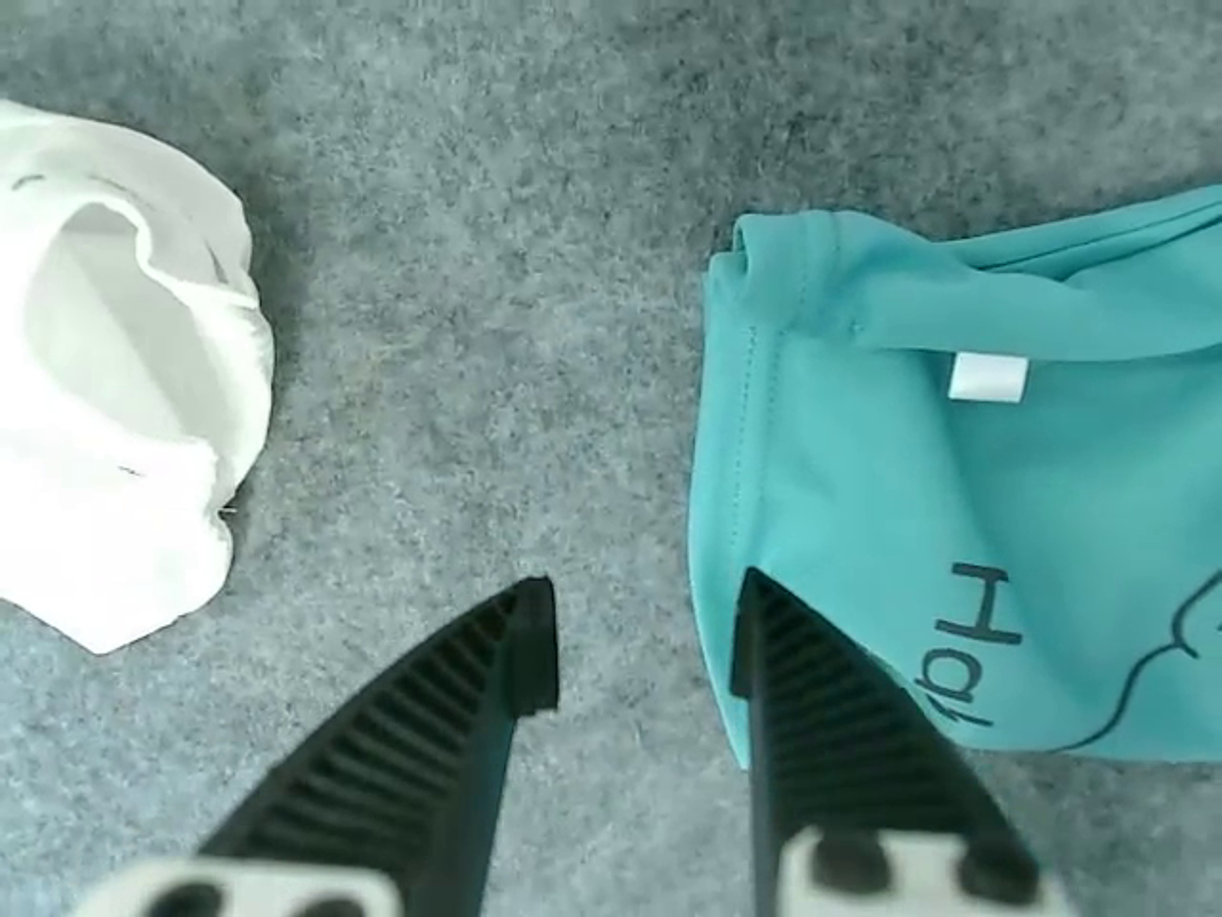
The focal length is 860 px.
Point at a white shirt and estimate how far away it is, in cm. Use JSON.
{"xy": [105, 440], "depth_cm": 18.3}
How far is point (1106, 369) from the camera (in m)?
0.20
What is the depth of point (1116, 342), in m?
0.19
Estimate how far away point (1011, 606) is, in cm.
19.7
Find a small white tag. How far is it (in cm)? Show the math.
Pixel: (988, 379)
Endpoints: (951, 375), (1023, 381)
Span in the image = √((1023 − 951)² + (381 − 375)²) = 72 px
Physical span ≈ 1.6 cm
Depth = focal length × physical span ÷ span in the image = 860 × 1.6 ÷ 72 = 19.1 cm
